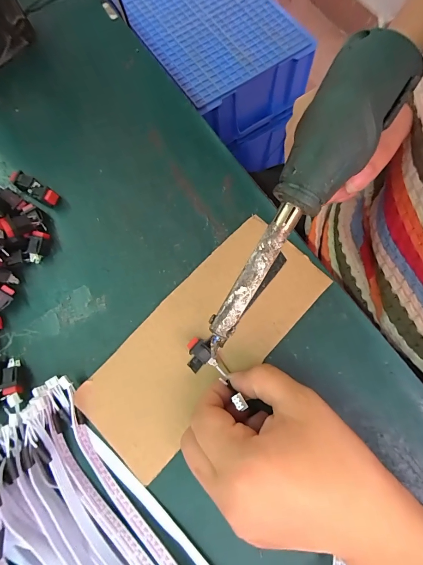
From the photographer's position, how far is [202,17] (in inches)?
29.36

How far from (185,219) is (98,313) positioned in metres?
0.104

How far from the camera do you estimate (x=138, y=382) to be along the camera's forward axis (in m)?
0.215

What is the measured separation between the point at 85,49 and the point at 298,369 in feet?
1.221

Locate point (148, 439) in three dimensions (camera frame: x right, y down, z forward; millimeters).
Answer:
(-44, 109, 204)

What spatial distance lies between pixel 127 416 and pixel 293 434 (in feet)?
0.392

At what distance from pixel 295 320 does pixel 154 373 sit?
11.2cm

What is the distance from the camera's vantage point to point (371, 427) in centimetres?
20.3

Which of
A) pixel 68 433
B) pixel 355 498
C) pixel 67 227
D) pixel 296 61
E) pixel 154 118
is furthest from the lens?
pixel 296 61

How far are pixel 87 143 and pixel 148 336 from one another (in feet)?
0.656

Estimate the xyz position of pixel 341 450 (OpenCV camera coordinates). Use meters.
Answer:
(0.066, 0.084, 0.148)

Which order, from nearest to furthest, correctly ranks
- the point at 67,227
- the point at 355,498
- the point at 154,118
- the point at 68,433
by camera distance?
the point at 355,498 → the point at 68,433 → the point at 67,227 → the point at 154,118

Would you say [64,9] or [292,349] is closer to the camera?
[292,349]

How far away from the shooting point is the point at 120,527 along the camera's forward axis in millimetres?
188

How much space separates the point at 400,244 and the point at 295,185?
0.126m

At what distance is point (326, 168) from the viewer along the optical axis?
0.143 m

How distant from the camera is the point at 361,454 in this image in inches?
5.86

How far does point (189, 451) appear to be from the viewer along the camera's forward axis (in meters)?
0.173

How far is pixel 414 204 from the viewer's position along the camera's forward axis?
0.197 m

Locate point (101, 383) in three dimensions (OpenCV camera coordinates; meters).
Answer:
(-0.080, 0.074, 0.215)

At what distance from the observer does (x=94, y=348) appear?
224mm

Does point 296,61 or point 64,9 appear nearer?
point 64,9

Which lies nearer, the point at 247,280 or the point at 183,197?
the point at 247,280
